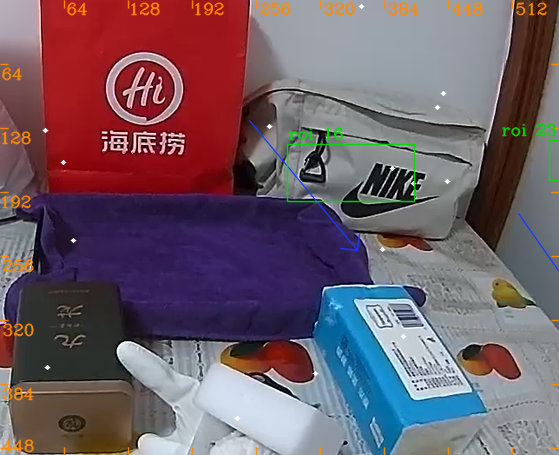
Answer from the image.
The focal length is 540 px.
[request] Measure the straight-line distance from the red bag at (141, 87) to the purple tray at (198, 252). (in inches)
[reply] Roughly 7.7 inches.
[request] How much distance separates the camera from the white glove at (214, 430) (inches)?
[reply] Roughly 12.0 inches.
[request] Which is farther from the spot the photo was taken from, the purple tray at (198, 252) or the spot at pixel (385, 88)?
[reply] The spot at pixel (385, 88).
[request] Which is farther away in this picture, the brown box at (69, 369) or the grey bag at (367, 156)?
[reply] The grey bag.
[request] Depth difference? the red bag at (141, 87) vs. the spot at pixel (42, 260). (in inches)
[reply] Roughly 3.4 inches.
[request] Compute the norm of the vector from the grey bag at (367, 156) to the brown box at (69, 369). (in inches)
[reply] Roughly 18.7 inches.
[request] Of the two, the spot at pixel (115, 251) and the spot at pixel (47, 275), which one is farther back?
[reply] The spot at pixel (115, 251).
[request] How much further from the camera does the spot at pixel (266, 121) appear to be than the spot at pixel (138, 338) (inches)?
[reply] Roughly 9.6 inches.
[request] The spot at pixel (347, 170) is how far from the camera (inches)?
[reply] Roughly 26.4 inches.
